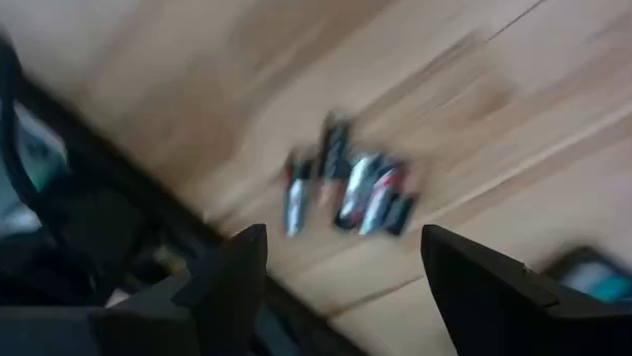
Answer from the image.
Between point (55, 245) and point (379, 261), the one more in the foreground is point (55, 245).
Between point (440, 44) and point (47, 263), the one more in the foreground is point (47, 263).
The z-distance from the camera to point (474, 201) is 7.8 inches.
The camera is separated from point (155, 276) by 7.8 inches.
